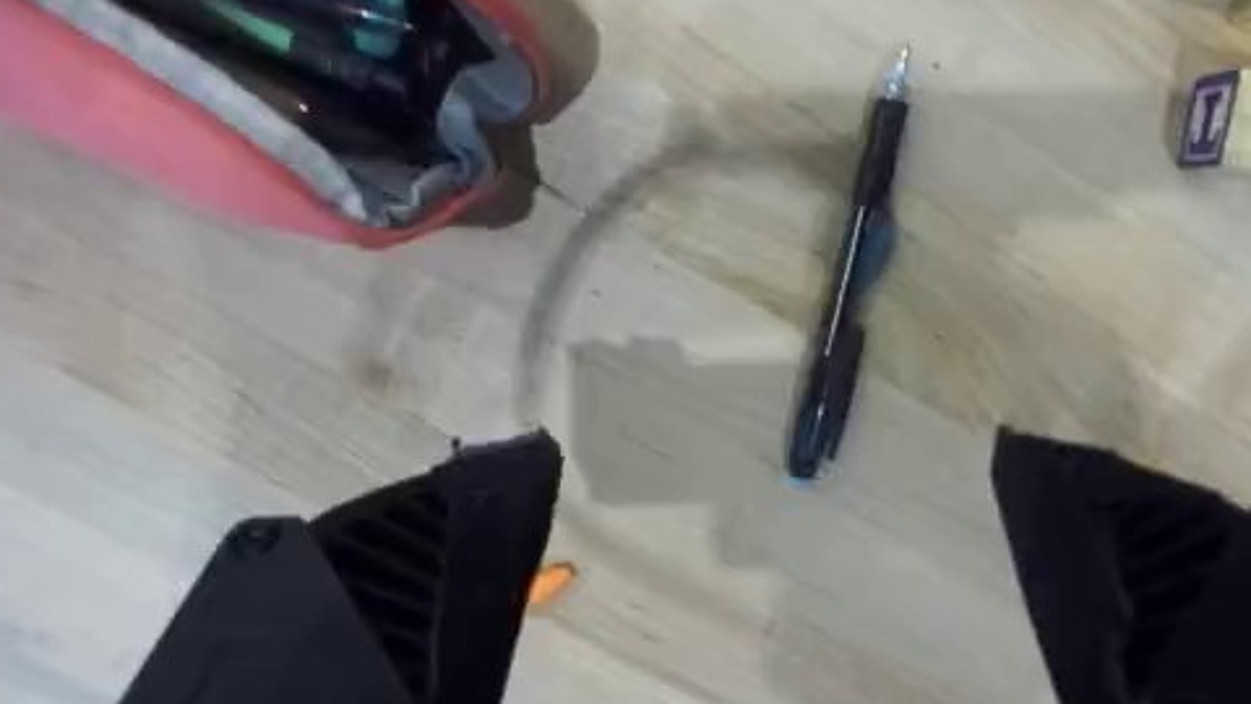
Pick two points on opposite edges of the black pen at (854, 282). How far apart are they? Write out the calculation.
True size ~ 14.0 cm
Edges: (804, 481), (908, 69)
Size in the image = sqrt((908 - 804)**2 + (481 - 69)**2) = 425 px
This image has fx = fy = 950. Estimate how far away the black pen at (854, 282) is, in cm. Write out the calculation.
Depth = focal length * true size / size in the image = 950 * 14.0 / 425 = 31.3 cm
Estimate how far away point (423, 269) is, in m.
0.316
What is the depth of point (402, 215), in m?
0.241
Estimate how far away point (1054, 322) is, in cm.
32.5
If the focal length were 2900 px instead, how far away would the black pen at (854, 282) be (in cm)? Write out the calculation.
Depth = focal length * true size / size in the image = 2900 * 14.0 / 425 = 95.5 cm
